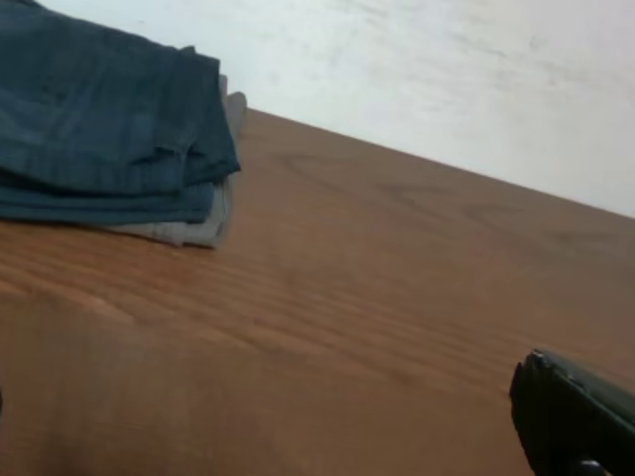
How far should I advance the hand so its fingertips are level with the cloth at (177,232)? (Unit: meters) About 0.251 m, forward only.
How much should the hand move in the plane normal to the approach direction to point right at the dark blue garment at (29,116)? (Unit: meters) The gripper should go 0.161 m to the left and 0.049 m down.
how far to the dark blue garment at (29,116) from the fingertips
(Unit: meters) About 0.339 m straight-line.
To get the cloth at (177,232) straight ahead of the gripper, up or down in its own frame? In the gripper's frame, the vertical direction toward the cloth at (177,232) is down.
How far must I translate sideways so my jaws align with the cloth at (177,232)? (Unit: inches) 2.2 in to the left, approximately.
